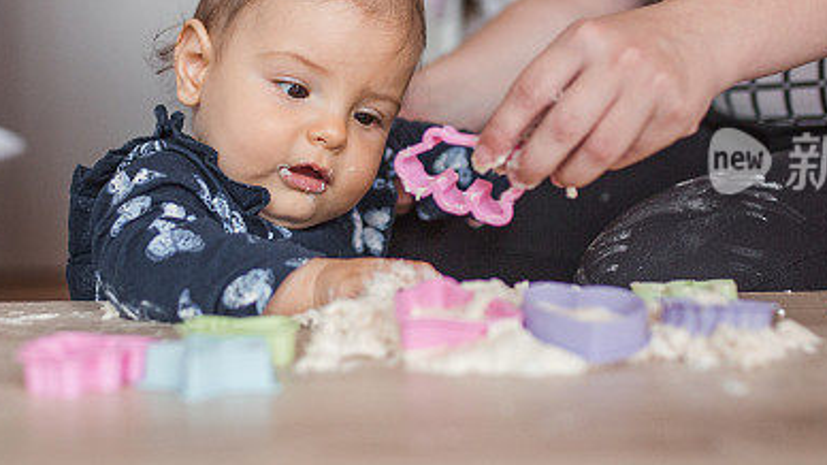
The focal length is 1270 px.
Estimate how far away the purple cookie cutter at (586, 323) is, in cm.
59.0
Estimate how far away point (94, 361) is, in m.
0.554
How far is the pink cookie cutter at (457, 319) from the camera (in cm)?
61.2
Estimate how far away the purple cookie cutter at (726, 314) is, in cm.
61.8
